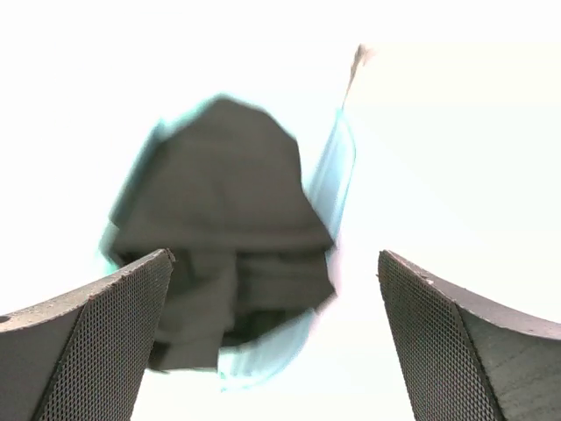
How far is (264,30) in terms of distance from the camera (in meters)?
0.508

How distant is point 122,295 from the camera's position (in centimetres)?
10.6

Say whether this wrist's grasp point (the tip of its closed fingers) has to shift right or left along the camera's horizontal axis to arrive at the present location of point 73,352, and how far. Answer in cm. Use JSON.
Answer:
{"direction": "left", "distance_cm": 4.5}

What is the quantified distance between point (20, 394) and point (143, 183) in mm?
293

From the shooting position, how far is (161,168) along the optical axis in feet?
1.125

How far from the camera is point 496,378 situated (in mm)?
71

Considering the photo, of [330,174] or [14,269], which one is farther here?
[330,174]

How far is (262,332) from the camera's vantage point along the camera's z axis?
40.0 cm

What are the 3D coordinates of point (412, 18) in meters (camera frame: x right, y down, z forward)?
(0.207, -0.305, 0.533)

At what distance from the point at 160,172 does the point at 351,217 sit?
0.232 metres

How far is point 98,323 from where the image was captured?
92mm

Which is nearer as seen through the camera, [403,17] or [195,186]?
[195,186]

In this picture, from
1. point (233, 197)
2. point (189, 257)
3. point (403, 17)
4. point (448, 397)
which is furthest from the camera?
point (403, 17)

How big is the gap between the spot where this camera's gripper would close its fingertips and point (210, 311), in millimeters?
190

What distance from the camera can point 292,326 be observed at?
0.395 meters

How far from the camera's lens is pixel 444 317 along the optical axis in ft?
0.303

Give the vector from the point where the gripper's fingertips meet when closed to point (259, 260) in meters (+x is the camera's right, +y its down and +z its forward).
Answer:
(-0.018, 0.030, 0.212)

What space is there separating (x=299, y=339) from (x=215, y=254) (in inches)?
5.41

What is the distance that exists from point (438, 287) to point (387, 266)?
0.036 metres

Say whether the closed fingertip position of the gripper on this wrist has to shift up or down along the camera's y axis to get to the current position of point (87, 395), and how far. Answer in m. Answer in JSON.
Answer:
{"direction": "down", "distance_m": 0.026}

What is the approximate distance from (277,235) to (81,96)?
0.887ft

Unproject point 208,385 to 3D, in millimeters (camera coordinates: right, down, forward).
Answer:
(-87, 206, 409)

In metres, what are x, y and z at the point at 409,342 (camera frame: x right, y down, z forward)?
(0.044, 0.044, 0.116)

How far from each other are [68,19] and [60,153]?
0.520 ft

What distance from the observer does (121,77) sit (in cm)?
40.6

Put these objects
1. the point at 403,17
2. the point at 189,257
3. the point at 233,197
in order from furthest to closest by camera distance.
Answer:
the point at 403,17 → the point at 233,197 → the point at 189,257
